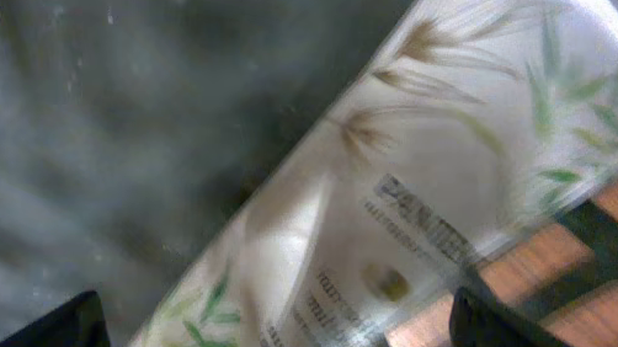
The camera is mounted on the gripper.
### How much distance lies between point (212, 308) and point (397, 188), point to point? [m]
0.064 metres

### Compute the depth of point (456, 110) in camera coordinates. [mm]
91 millimetres

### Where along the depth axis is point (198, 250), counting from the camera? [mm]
129 millimetres

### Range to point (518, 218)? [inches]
3.7 inches

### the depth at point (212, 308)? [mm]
115 millimetres

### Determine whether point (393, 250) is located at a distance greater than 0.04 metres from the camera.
yes

